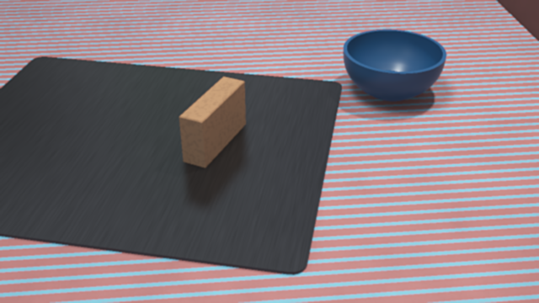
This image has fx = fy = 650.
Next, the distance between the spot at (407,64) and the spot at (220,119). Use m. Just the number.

0.216

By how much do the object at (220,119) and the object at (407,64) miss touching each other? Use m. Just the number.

0.101

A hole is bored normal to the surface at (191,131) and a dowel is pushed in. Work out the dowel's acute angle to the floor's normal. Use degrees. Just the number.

90

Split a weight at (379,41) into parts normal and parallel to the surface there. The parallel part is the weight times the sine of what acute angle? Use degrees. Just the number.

80

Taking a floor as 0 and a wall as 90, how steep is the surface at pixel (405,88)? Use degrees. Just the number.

70

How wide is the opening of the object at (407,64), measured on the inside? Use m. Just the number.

0.086

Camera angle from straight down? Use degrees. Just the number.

56

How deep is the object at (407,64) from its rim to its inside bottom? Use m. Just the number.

0.035

